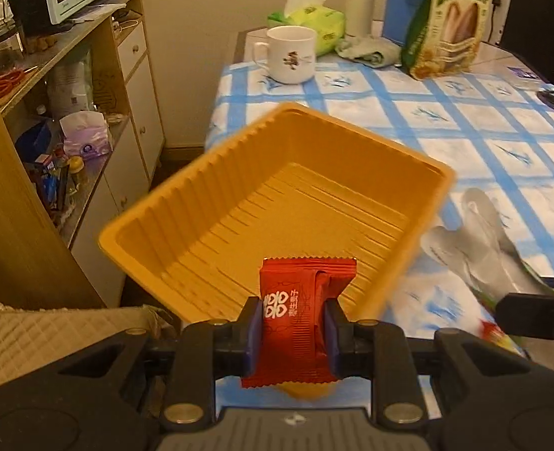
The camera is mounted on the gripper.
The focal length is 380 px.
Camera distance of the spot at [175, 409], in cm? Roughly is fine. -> approximately 6 centimeters
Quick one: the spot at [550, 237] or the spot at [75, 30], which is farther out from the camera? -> the spot at [75, 30]
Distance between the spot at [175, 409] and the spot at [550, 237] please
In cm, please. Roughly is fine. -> approximately 46 centimeters
